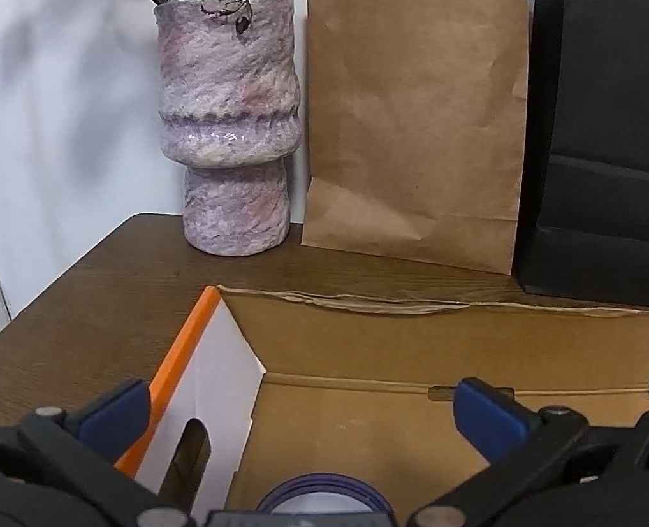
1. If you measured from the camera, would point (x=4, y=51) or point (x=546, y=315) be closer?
Point (x=546, y=315)
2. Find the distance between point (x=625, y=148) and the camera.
13.6 in
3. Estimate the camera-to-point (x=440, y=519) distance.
2.4 in
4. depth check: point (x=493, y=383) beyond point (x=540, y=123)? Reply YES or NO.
NO
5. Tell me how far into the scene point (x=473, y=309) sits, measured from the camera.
10.6 in
